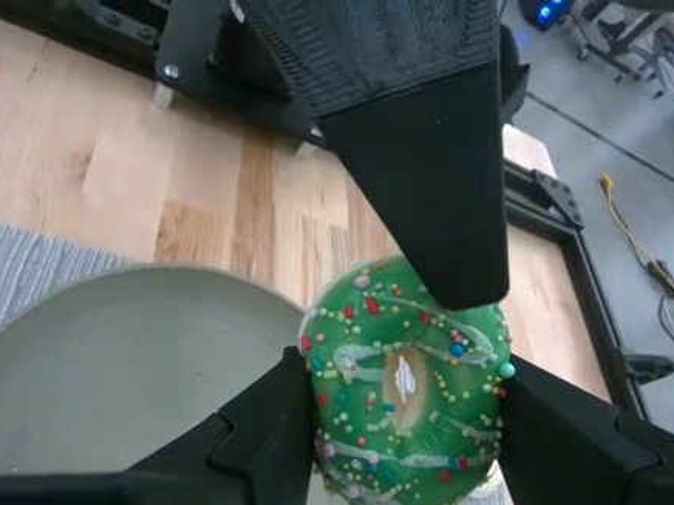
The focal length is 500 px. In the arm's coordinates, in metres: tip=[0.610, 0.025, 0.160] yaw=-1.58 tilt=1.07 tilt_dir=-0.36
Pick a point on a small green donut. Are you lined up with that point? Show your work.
Small green donut: pixel (407, 385)
Going straight down, the gripper lands at: (401, 365)
Error right in the picture ≈ -0.008 m
Error up in the picture ≈ -0.010 m
Picture right, in the arm's axes = (cos(yaw), sin(yaw)) = (cos(-1.58), sin(-1.58)) = (-0.009, -1.000)
Picture up, in the arm's axes = (-sin(yaw), cos(yaw)) = (1.000, -0.009)
Move = error right · picture right + error up · picture up = -0.008 · (-0.009, -1.000) + (-0.010) · (1.000, -0.009) = (-0.010, 0.008) m
Target = tip + move = (0.610, 0.025) + (-0.010, 0.008) = (0.600, 0.033) m
Distance to move = √((-0.010)² + 0.008²) = 0.013 m
Lined up (within 0.02 m)? 0.013 < 0.02, so yes
